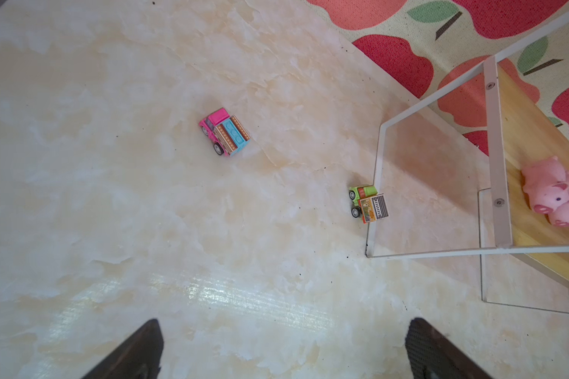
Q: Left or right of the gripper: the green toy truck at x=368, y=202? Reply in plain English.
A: In the photo, the green toy truck at x=368, y=202 is found to the right of the gripper.
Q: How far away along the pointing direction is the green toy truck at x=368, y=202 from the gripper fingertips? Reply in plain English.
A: To be level with the green toy truck at x=368, y=202, the gripper must still advance 0.217 m.
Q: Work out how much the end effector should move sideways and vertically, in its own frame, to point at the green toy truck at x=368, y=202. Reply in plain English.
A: Aligning the claw with the green toy truck at x=368, y=202 in gripper coordinates takes 0.108 m to the right and 0.076 m down.
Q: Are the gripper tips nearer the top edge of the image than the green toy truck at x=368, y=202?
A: No.
